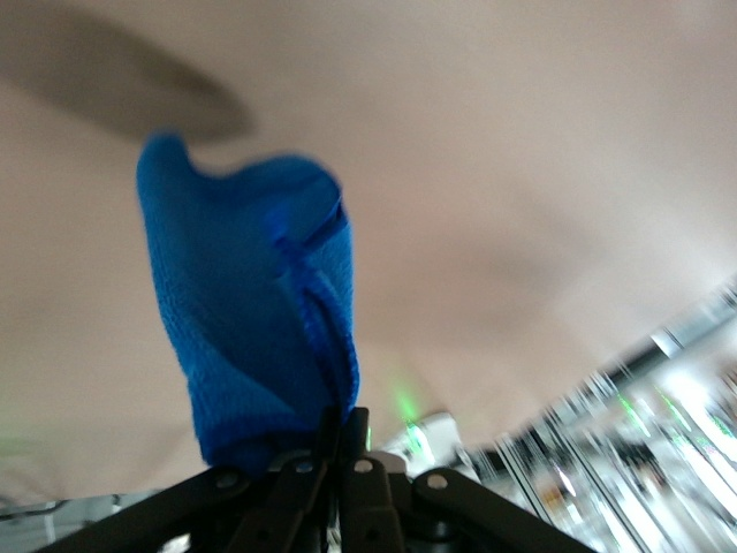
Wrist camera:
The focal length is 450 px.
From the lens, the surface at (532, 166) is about 0.578 m away.
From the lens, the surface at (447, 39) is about 0.403 m away.
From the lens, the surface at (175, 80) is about 0.339 m away.
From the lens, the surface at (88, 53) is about 0.306 m away.
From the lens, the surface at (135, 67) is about 0.323 m away.
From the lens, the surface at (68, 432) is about 0.612 m away.
